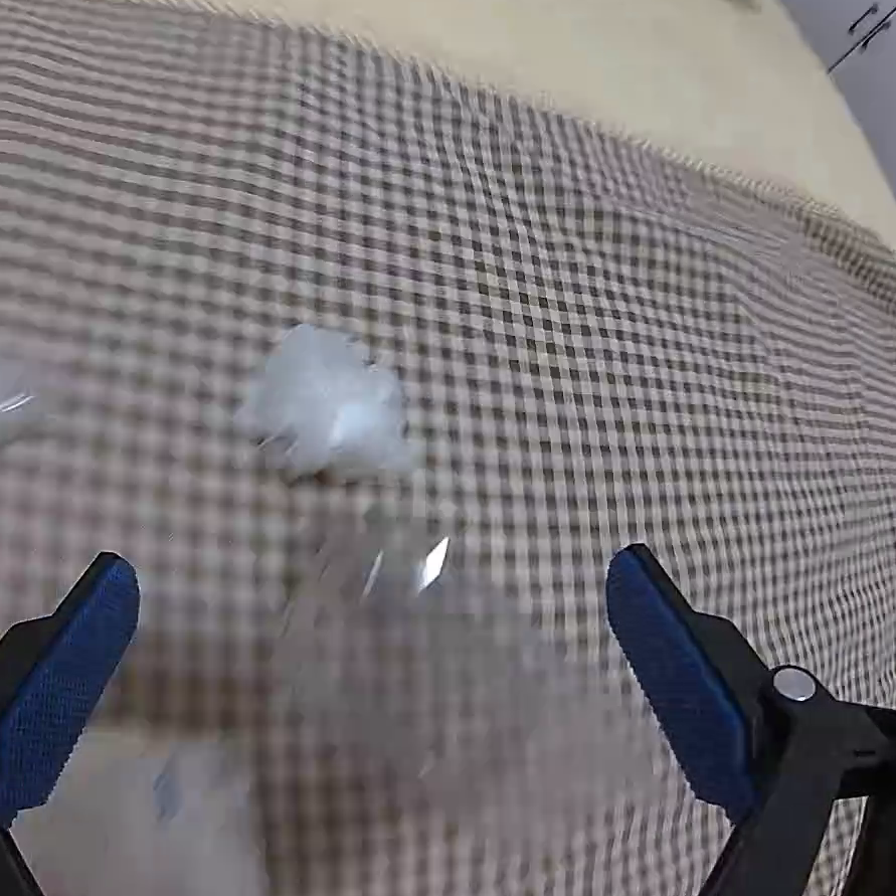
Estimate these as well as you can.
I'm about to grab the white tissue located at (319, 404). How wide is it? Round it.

around 7cm

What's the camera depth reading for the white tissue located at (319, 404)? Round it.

around 26cm

